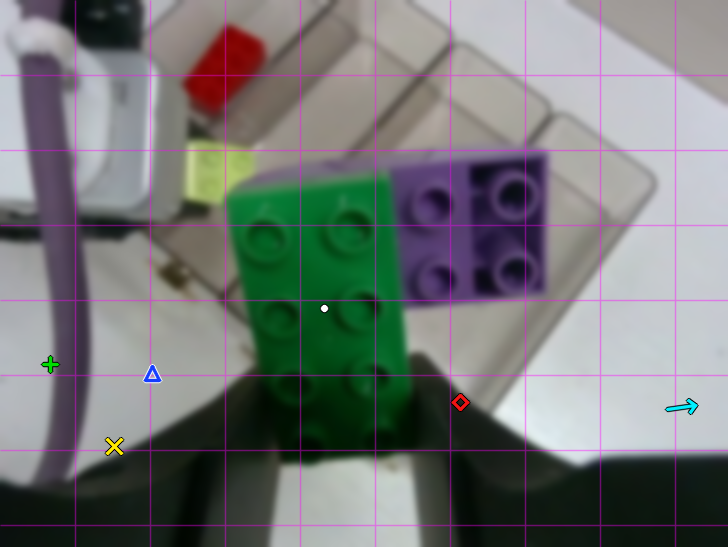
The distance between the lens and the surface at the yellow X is 0.344 m.
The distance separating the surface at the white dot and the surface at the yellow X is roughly 0.297 m.
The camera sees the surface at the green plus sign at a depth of 0.357 m.
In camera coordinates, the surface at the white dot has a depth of 0.112 m.
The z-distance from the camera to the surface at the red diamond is 0.105 m.
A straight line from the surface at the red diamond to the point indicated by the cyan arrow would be 0.329 m long.
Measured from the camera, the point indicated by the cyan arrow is 0.357 m away.
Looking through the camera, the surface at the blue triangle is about 0.357 m away.
